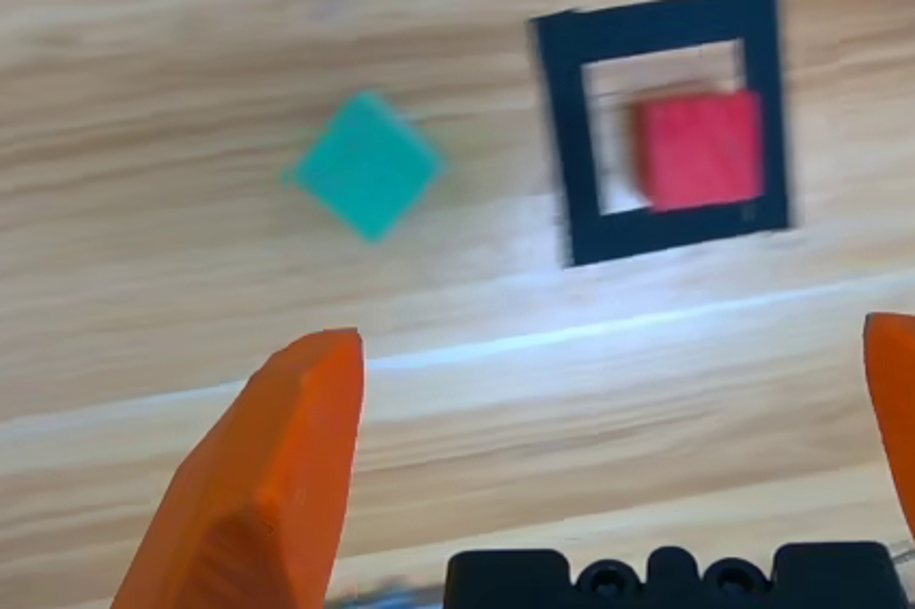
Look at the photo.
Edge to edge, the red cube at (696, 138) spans 4.6 cm.
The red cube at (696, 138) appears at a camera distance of 31.6 cm.
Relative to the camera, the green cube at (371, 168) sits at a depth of 30.6 cm.
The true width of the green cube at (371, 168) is 3.9 cm.
